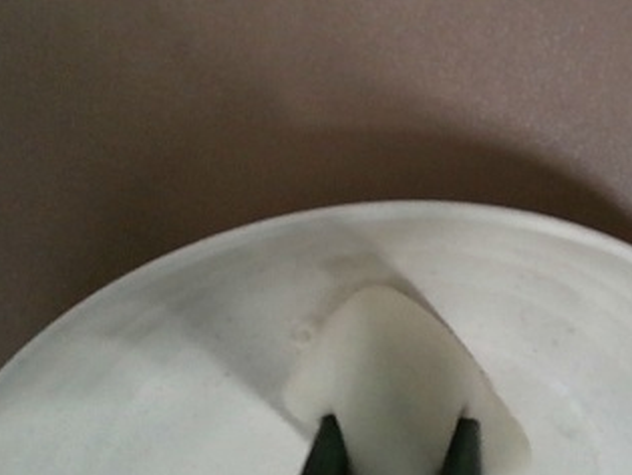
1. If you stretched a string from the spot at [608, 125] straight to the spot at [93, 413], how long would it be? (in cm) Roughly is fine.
12
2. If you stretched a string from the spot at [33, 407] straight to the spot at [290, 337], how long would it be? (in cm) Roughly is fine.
5
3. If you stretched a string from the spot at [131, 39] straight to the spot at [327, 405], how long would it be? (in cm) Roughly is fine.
8
